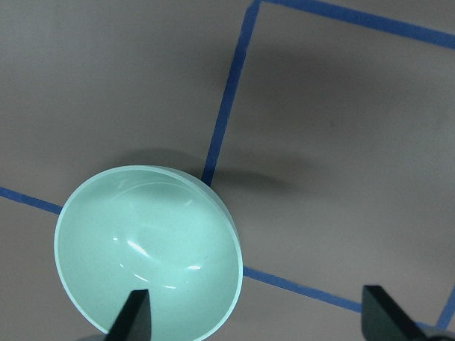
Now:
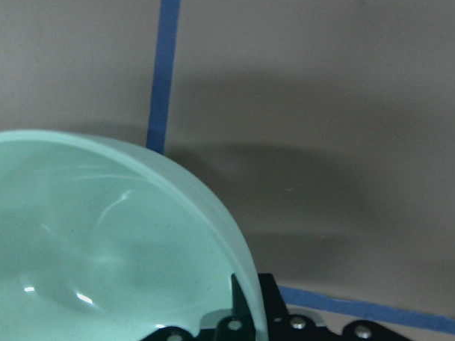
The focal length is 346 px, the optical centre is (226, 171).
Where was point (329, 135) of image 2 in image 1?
[304, 193]
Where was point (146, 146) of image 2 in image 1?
[199, 183]
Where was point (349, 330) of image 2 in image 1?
on the gripper
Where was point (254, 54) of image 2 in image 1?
[267, 143]
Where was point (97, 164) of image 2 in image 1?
[172, 193]
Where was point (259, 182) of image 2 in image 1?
[261, 213]
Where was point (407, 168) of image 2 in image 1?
[345, 218]
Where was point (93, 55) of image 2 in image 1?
[175, 129]
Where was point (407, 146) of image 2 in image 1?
[347, 206]
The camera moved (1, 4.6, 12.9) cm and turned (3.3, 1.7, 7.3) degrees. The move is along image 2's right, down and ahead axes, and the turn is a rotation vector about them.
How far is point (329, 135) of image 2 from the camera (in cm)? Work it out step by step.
In image 1: (304, 193)
Lens distortion: small
Corrected for the turn = (304, 193) rotated by (-3.3, -1.7, -7.3) degrees = (297, 203)
Parallax in y = 203 - 135 = 68 px
Pixels from centre = 203 - 171 = 32 px
Depth = (focal length · move down - pixels from centre · move ahead) / parallax = (346 · 4.6 - 32 · 12.9) / 68 = (1591.6 - 412.8) / 68 = 1178.8 / 68 = 17.3 cm
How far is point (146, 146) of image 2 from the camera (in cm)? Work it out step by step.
In image 1: (199, 183)
Lens distortion: small
Corrected for the turn = (199, 183) rotated by (-3.3, -1.7, -7.3) degrees = (192, 207)
Parallax in y = 207 - 146 = 61 px
Pixels from centre = 207 - 171 = 36 px
Depth = (focal length · move down - pixels from centre · move ahead) / parallax = (346 · 4.6 - 36 · 12.9) / 61 = (1591.6 - 464.4) / 61 = 1127.2 / 61 = 18.5 cm
